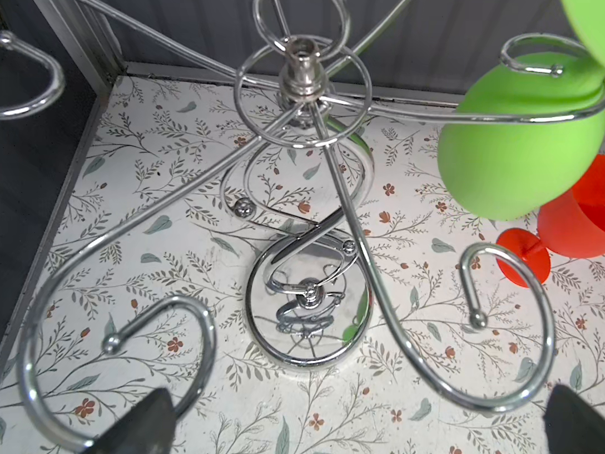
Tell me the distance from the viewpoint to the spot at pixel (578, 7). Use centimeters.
9.0 cm

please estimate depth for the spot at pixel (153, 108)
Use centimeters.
54.8 cm

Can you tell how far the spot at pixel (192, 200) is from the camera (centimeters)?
49.5 cm

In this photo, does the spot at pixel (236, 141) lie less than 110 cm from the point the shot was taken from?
Yes

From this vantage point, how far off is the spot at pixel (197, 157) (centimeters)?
52.0 cm

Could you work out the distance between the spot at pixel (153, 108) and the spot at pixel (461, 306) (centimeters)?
47.9 cm

